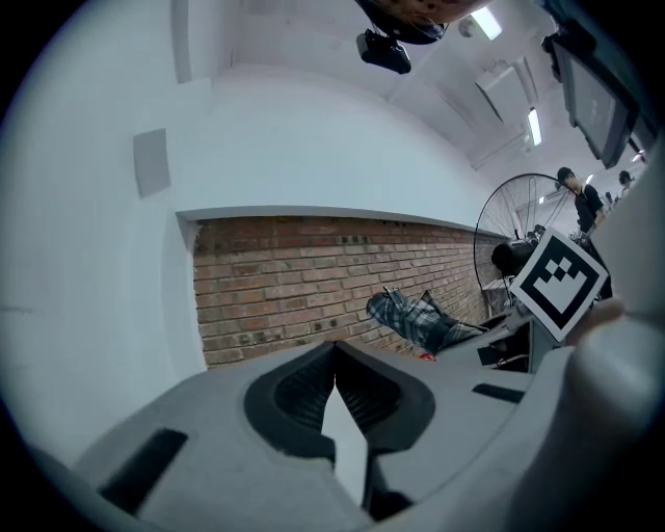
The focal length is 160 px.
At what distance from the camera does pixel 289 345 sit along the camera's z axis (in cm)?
61.6

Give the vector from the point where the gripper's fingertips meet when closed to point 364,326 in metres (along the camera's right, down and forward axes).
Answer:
(0.155, 0.263, 0.655)

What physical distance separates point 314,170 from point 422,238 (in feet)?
3.021

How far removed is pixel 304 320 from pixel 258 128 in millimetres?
971

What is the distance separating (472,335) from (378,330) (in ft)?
2.341

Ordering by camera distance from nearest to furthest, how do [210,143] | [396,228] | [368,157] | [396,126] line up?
[210,143]
[368,157]
[396,228]
[396,126]

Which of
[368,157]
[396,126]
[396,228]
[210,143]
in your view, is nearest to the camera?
[210,143]

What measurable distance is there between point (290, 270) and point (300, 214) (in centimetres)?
26.0

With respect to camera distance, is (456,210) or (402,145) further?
(456,210)

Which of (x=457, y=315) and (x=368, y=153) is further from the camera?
(x=457, y=315)

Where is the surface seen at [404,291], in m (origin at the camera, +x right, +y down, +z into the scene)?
(0.450, 0.163, 0.917)

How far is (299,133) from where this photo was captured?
0.679m

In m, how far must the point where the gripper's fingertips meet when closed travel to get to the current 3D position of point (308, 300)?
0.603

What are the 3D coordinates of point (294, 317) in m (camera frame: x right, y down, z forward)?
(-0.165, 0.227, 0.653)

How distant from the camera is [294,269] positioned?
70.1 cm

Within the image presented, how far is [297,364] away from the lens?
0.075 metres

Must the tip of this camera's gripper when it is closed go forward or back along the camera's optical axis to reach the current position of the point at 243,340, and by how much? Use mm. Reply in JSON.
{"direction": "forward", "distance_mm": 444}

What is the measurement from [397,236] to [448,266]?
2.070ft

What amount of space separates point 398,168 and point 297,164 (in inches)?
27.96

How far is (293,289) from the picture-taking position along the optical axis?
680 millimetres

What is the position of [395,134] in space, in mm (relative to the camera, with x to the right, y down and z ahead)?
(543, -1132, 1066)

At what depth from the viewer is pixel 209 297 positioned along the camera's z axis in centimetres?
53.9

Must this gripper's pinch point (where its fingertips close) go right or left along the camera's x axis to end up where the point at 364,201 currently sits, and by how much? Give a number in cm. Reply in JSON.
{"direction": "right", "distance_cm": 15.1}

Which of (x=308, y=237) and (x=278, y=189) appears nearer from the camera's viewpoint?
(x=278, y=189)

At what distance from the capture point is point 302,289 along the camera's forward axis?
0.695 metres

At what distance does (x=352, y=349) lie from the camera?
0.306ft

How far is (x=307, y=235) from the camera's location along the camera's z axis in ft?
2.488
